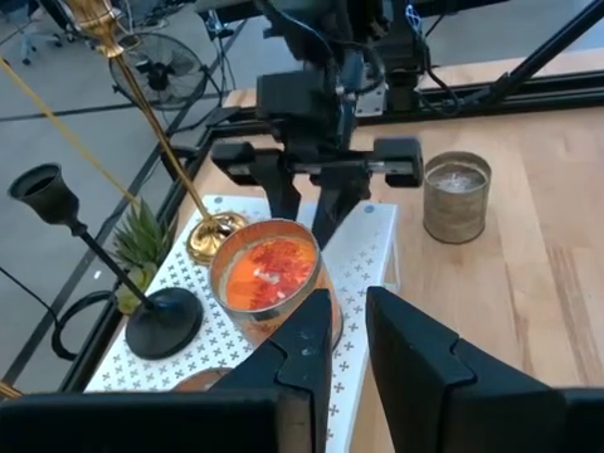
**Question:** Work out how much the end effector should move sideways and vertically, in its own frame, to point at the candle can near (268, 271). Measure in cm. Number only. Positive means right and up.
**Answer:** -4, -6

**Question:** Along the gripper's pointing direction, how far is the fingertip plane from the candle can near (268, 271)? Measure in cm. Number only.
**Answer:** 15

